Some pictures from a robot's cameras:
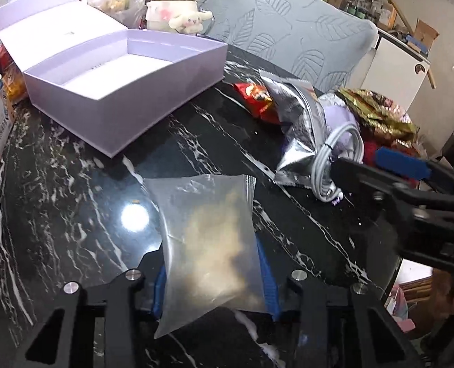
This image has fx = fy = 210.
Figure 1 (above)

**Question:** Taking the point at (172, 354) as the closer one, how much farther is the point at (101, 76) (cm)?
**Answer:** 17.5

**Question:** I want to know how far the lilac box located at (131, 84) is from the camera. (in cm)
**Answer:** 14.8

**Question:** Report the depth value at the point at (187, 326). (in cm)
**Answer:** 10.1

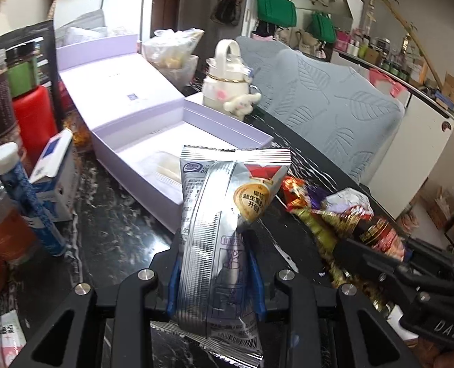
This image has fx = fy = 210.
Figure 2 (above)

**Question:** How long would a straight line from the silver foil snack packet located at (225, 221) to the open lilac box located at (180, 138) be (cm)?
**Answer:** 34.4

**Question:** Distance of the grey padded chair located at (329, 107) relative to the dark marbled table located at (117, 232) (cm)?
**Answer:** 59.0

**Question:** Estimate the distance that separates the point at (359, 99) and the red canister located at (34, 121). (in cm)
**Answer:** 70.9

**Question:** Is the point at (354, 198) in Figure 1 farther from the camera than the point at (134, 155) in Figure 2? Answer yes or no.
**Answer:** No

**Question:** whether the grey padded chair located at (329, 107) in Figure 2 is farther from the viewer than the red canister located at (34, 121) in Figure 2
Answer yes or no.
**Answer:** Yes

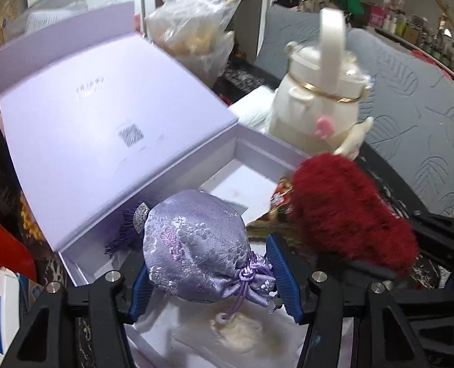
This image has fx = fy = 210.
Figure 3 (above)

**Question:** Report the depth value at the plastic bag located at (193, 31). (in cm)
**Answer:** 26.9

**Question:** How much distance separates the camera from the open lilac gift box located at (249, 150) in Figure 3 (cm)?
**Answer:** 24.3

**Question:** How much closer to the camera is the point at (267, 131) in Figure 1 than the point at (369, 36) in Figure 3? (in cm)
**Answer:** 8.6

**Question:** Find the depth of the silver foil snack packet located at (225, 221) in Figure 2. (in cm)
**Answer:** 9.3

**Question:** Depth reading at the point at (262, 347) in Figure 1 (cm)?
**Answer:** 9.9

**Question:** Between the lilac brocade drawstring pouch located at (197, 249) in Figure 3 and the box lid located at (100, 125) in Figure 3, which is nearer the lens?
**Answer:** lilac brocade drawstring pouch

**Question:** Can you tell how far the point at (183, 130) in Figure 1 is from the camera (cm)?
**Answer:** 20.5

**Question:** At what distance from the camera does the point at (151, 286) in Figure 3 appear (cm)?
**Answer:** 8.5

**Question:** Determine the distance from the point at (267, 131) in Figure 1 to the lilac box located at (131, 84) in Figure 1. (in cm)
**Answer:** 14.9

